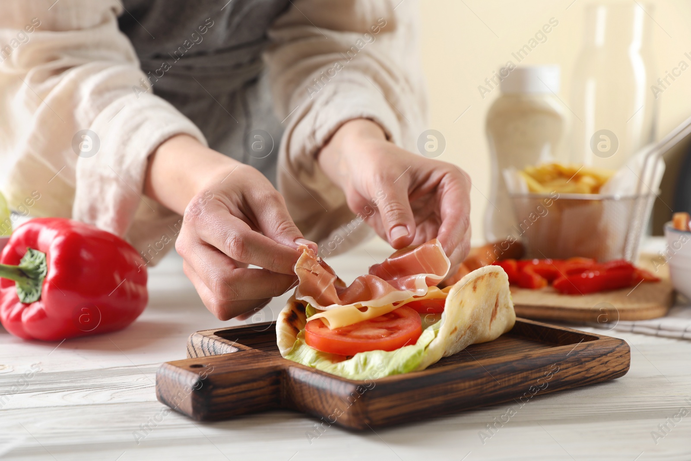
From where the picture was taken, the slice of cheese seen at (x=370, y=311) is about 604 millimetres away.
The real-world distance between the slice of jamon seen at (x=374, y=284) and the pita bread seen at (x=454, y=328) is approximately 66 millimetres.
From the lens, the pita bread seen at (x=454, y=328) is about 580 millimetres away.
The tomato slice seen at (x=367, y=333) appears at a camera distance of 580 millimetres.
Measured from the camera, the farther of pixel (x=118, y=287) and the slice of jamon seen at (x=374, y=284) is pixel (x=118, y=287).
The camera is separated from pixel (x=619, y=277) by 847 millimetres.
Pixel (x=175, y=135) sits 758 millimetres from the camera.
In this image, the depth of pixel (x=455, y=194) is roughly 709 millimetres.
